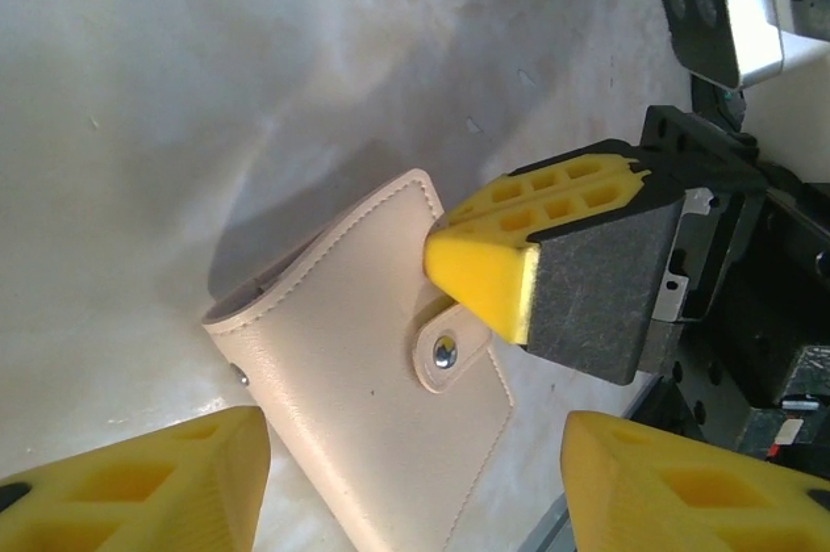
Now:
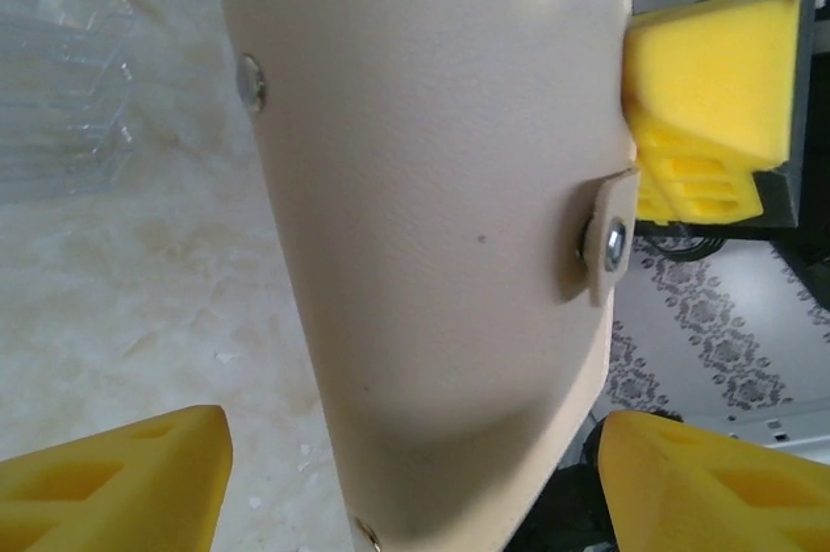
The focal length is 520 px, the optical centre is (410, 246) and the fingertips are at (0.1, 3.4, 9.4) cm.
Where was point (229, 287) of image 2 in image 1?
[548, 5]
